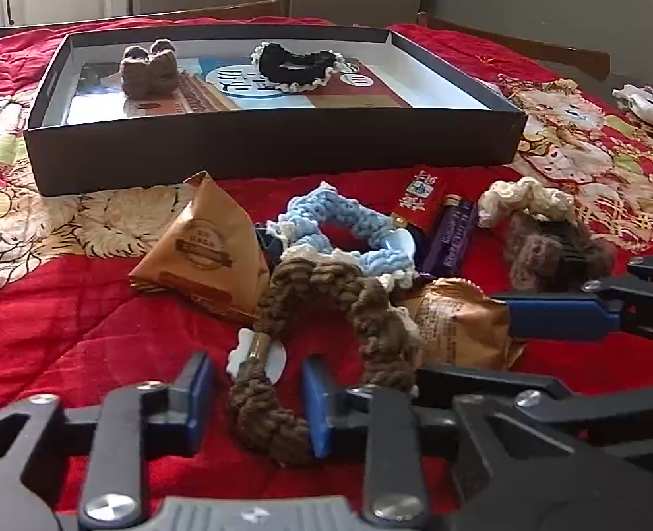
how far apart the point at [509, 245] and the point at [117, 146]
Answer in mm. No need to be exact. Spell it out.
Two hundred three millimetres
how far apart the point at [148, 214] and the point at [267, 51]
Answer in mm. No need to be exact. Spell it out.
Two hundred three millimetres
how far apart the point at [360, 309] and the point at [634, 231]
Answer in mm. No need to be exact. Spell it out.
Two hundred forty-five millimetres
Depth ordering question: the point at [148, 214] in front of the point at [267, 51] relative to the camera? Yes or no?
Yes
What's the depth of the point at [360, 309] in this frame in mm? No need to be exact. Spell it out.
One hundred fifty-seven millimetres
